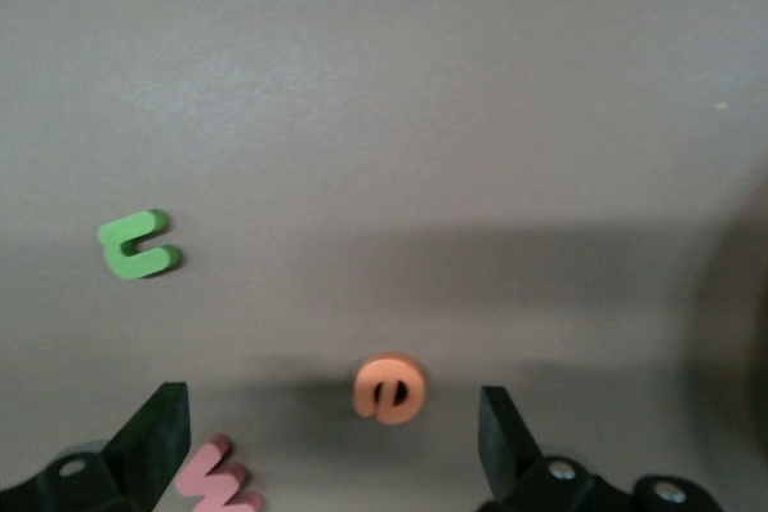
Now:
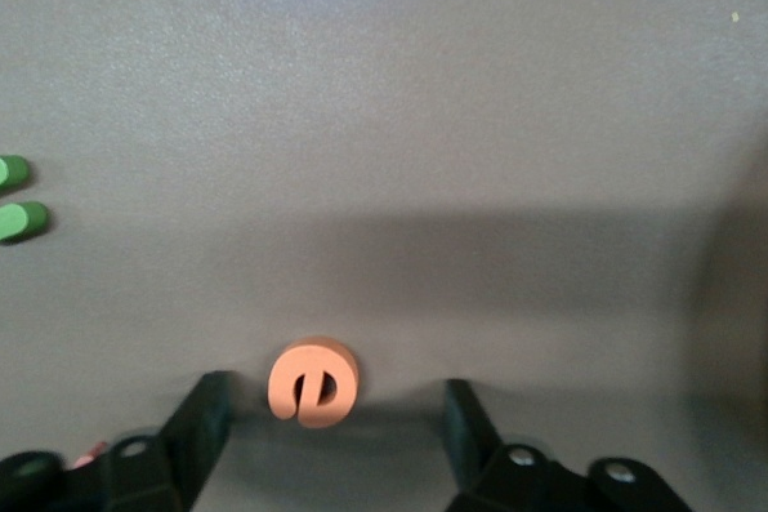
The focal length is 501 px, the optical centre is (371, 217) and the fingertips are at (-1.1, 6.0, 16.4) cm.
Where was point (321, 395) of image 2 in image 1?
[396, 398]
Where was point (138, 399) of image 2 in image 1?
[258, 401]
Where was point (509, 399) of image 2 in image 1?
[543, 396]
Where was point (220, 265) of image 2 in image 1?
[309, 285]
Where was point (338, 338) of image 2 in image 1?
[407, 351]
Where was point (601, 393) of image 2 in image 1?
[616, 390]
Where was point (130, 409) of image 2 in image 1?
[255, 409]
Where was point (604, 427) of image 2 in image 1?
[619, 420]
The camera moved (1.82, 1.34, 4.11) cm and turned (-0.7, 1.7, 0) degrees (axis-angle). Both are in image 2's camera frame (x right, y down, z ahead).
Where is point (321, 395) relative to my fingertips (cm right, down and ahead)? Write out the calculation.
In image 1: (396, 398)
Lens distortion: small
With the camera's turn undone = (396, 398) rotated by (0.7, -1.7, 0) degrees = (381, 391)
Disparity in x = 381 - 321 = 60 px
Pixels from centre = 381 - 371 = 10 px
Depth = (focal length * move right - pixels from centre * move ahead) / disparity = (501 * 1.82 - 10 * 4.11) / 60 = (911.82 - 41.1) / 60 = 870.72 / 60 = 14.5 cm
Right of the camera = (x - centre x) * depth / focal length = (321 - 371) * 14.5 / 501 = -1.4 cm
Down from the camera = (y - centre y) * depth / focal length = (395 - 217) * 14.5 / 501 = 5.2 cm
From the fingertips = (right, down, depth) - fingertips = (-1.4, 5.2, 14.5) - (-1.1, 6.0, 16.4) = (-0.3, -0.8, -1.9) cm
Is that point where the fingertips would close? yes
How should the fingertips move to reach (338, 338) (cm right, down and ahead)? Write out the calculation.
In image 1: (407, 351)
Lens distortion: small
With the camera's turn undone = (407, 351) rotated by (0.7, -1.7, 0) degrees = (392, 344)
Disparity in x = 392 - 338 = 54 px
Pixels from centre = 392 - 371 = 21 px
Depth = (focal length * move right - pixels from centre * move ahead) / disparity = (501 * 1.82 - 21 * 4.11) / 54 = (911.82 - 86.31) / 54 = 825.51 / 54 = 15.3 cm
Right of the camera = (x - centre x) * depth / focal length = (338 - 371) * 15.3 / 501 = -1.0 cm
Down from the camera = (y - centre y) * depth / focal length = (338 - 217) * 15.3 / 501 = 3.7 cm
From the fingertips = (right, down, depth) - fingertips = (-1.0, 3.7, 15.3) - (-1.1, 6.0, 16.4) = (0.1, -2.3, -1.1) cm
Is that point where the fingertips would close? no
